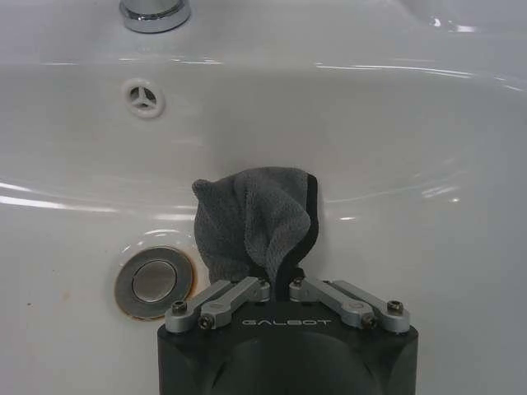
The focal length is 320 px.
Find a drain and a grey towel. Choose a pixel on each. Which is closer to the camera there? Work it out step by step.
Drain: pixel (154, 279), depth ≈ 24.7 cm
Grey towel: pixel (257, 221), depth ≈ 19.5 cm
Comparison: 19.5 < 24.7
Closer to the camera: grey towel
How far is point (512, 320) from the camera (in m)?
0.202
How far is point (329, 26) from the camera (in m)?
0.222
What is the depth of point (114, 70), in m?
0.209
